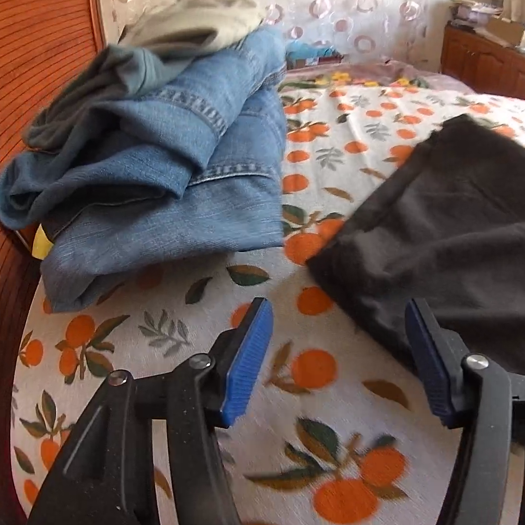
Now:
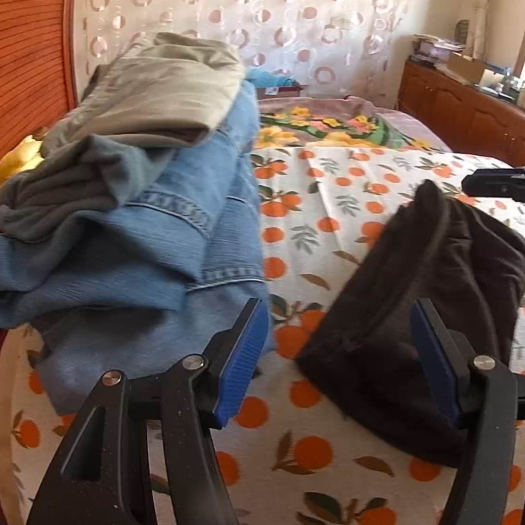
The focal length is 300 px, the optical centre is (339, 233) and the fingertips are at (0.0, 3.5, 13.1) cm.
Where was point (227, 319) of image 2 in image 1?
[230, 207]
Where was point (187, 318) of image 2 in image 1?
[189, 205]
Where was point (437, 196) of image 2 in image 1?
[471, 126]
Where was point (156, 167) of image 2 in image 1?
[169, 69]
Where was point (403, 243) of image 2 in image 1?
[433, 161]
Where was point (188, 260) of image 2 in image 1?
[192, 144]
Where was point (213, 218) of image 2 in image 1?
[224, 117]
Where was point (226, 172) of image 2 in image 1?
[240, 83]
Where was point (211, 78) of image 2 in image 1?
[228, 11]
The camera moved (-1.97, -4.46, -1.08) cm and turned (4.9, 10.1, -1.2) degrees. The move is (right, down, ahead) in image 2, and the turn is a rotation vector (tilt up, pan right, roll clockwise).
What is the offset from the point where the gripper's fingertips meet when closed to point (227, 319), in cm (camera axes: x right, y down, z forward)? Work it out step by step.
Match in image 1: (230, 207)
Lens distortion: too large to triangulate
Depth: about 13.5 cm
Right of the camera: about -5.5 cm
Down from the camera: about 4.2 cm
From the fingertips = (right, down, depth) - fingertips = (-5.5, 4.2, 13.5) - (0.0, 3.5, 13.1) = (-5.5, 0.7, 0.4) cm
If I closed now, would that point be between the fingertips? no
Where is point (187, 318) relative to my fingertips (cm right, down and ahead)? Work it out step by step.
Match in image 1: (189, 205)
Lens distortion: too large to triangulate
Depth: about 12.5 cm
Right of the camera: about -7.2 cm
Down from the camera: about 4.0 cm
From the fingertips = (right, down, depth) - fingertips = (-7.2, 4.0, 12.5) - (0.0, 3.5, 13.1) = (-7.2, 0.5, -0.6) cm
If I closed now, would that point be between the fingertips? no
